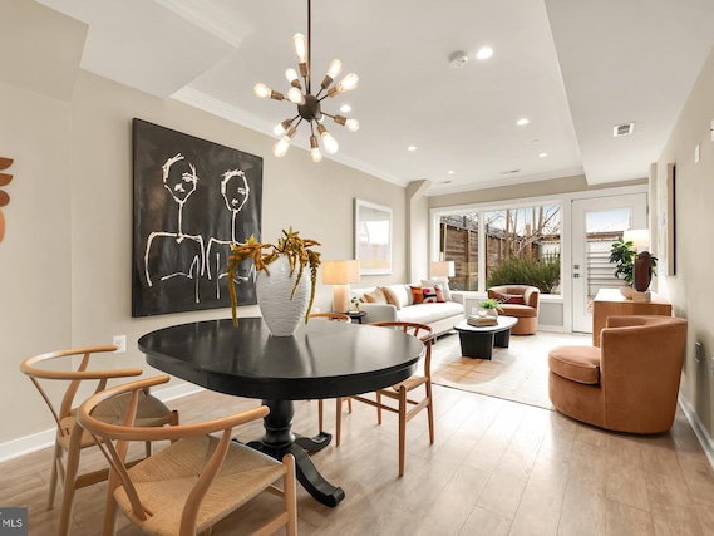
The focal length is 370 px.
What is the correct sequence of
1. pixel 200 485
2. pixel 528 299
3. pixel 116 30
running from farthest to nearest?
pixel 528 299
pixel 116 30
pixel 200 485

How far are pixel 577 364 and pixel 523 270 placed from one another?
4323mm

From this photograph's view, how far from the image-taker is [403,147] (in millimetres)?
4810

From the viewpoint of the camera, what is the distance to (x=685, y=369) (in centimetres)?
301

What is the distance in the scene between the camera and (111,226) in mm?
2655

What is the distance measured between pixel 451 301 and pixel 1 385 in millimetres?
5541

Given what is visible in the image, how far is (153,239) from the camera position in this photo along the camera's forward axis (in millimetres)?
2845

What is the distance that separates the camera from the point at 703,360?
242 cm

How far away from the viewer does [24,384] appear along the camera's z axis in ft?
7.07

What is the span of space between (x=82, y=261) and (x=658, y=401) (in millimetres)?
3941

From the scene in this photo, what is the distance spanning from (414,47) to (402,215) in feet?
13.2

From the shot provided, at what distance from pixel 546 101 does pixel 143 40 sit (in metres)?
3.34

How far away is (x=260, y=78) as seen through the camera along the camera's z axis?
2998 mm

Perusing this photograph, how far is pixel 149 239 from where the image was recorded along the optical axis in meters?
2.82

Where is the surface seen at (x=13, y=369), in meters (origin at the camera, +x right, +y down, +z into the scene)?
(-2.06, 0.61, 2.10)

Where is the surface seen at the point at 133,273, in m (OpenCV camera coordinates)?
(-1.72, 0.04, 2.74)

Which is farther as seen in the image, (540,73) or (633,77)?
(540,73)

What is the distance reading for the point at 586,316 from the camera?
5.96 m

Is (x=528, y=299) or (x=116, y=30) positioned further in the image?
(x=528, y=299)

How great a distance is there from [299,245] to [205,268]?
5.83 feet

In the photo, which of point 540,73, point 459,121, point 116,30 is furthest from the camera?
point 459,121

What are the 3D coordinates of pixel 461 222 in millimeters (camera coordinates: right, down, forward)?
(2036, -891, 7282)

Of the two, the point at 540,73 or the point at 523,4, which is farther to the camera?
the point at 540,73
